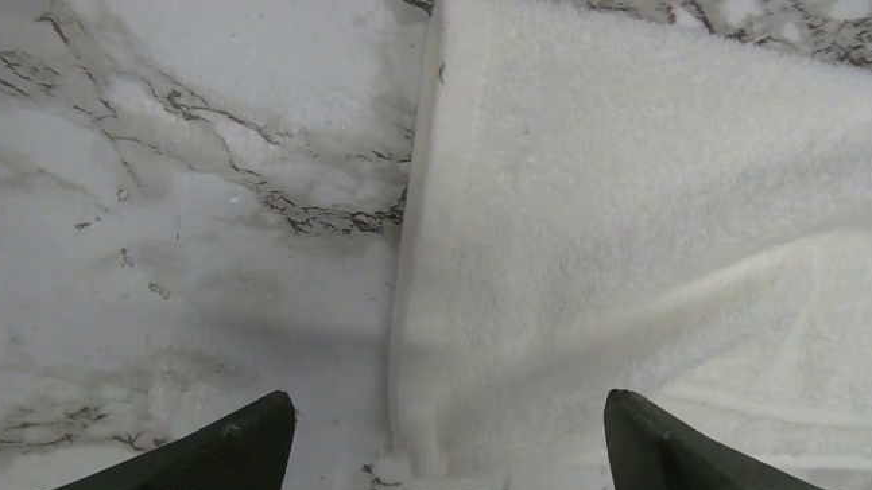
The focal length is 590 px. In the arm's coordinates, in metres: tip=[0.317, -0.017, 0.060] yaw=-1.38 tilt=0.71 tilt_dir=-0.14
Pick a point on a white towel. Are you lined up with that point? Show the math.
White towel: pixel (723, 222)
Where the gripper would land if it went straight down: (412, 355)
Error right in the image ≈ 0.117 m
Error up in the image ≈ 0.044 m
Image right, in the arm's axes = (cos(yaw), sin(yaw)) = (cos(-1.38), sin(-1.38)) = (0.190, -0.982)
Image up, in the arm's axes = (-sin(yaw), cos(yaw)) = (0.982, 0.190)
Move = error right × image right + error up × image up = 0.117 × (0.190, -0.982) + 0.044 × (0.982, 0.190) = (0.065, -0.107) m
New position = tip + move = (0.317, -0.017) + (0.065, -0.107) = (0.382, -0.124) m
Length of the move = √(0.065² + (-0.107)²) = 0.125 m
Lined up (within 0.02 m)? 0.125 ≥ 0.02, so no
